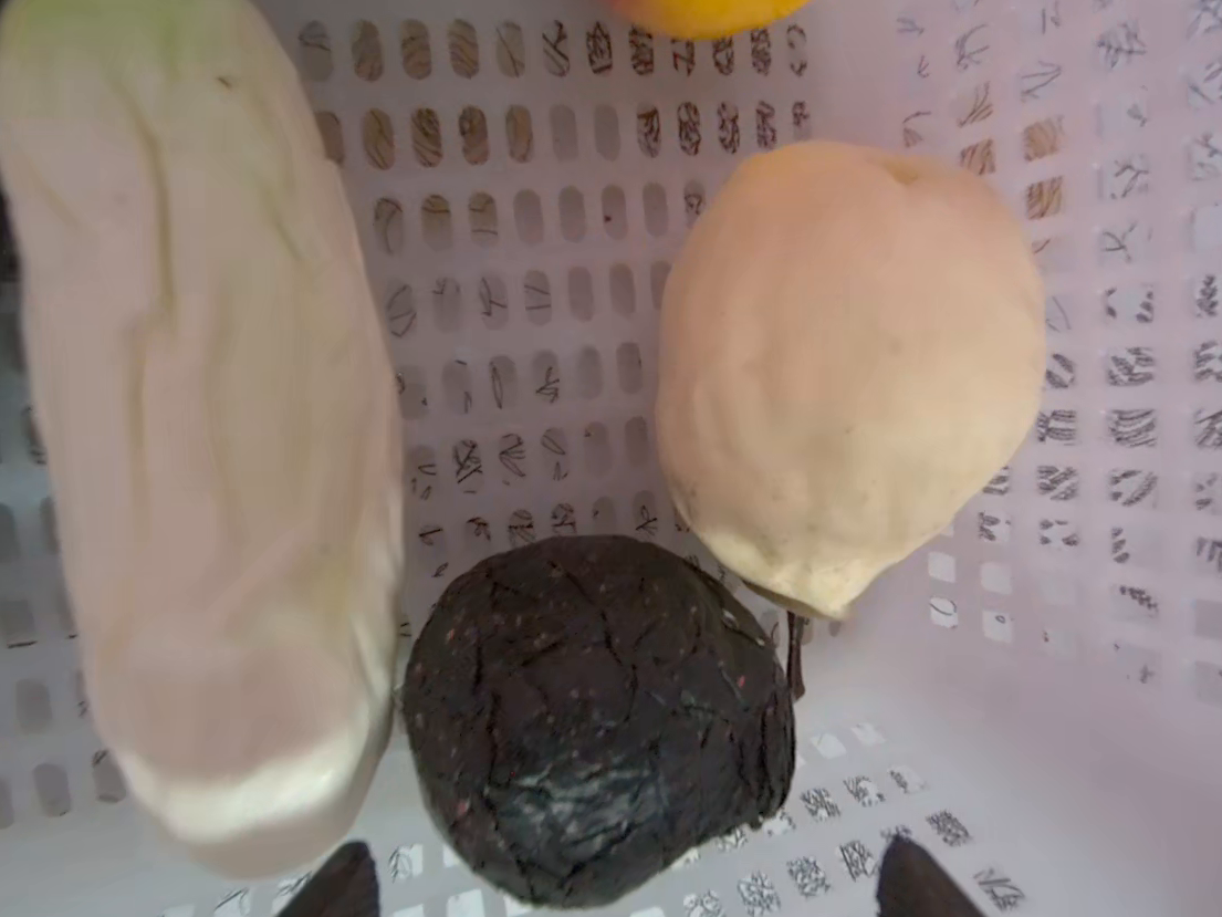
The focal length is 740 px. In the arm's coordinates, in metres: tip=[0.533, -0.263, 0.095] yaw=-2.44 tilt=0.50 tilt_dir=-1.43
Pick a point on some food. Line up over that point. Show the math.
Food: pixel (595, 706)
Spot straight below the gripper: (590, 807)
Gap right in the picture ≈ 0.002 m
Gap up in the picture ≈ 0.014 m
Picture right, in the arm's axes = (cos(yaw), sin(yaw)) = (cos(-2.44), sin(-2.44)) = (-0.764, -0.645)
Picture up, in the arm's axes = (-sin(yaw), cos(yaw)) = (0.645, -0.764)
Move = gap right × picture right + gap up × picture up = 0.002 × (-0.764, -0.645) + 0.014 × (0.645, -0.764) = (0.008, -0.012) m
Target = tip + move = (0.533, -0.263) + (0.008, -0.012) = (0.541, -0.275) m
Distance to move = √(0.008² + (-0.012)²) = 0.014 m
Lined up to begin with (within 0.02 m)? 0.014 < 0.02, so yes
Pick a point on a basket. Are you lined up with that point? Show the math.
Basket: pixel (1186, 691)
Spot straight below the gripper: (590, 807)
Gap right in the picture ≈ 0.102 m
Gap up in the picture ≈ 0.012 m
Picture right, in the arm's axes = (cos(yaw), sin(yaw)) = (cos(-2.44), sin(-2.44)) = (-0.764, -0.645)
Picture up, in the arm's axes = (-sin(yaw), cos(yaw)) = (0.645, -0.764)
Move = gap right × picture right + gap up × picture up = 0.102 × (-0.764, -0.645) + 0.012 × (0.645, -0.764) = (-0.070, -0.075) m
Target = tip + move = (0.533, -0.263) + (-0.070, -0.075) = (0.463, -0.338) m
Distance to move = √((-0.070)² + (-0.075)²) = 0.103 m
Lined up (within 0.02 m)? 0.103 ≥ 0.02, so no
